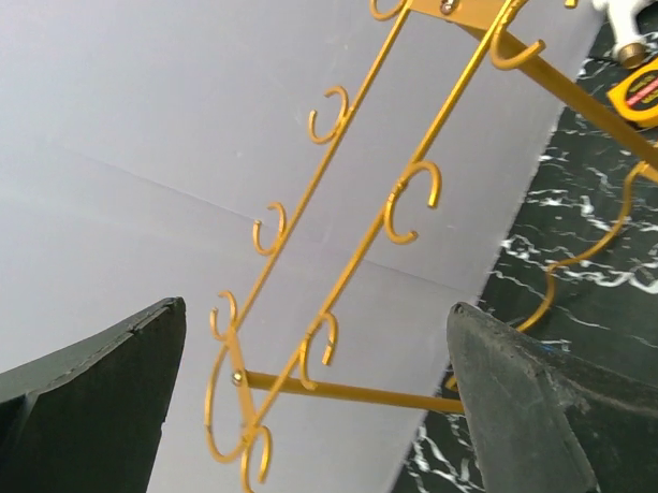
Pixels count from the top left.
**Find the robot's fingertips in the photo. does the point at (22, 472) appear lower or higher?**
lower

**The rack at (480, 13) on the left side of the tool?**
no

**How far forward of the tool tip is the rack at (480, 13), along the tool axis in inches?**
4.2

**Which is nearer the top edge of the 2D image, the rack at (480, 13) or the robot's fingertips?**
the rack at (480, 13)

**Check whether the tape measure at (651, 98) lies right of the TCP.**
yes

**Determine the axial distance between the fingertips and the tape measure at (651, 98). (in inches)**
11.8

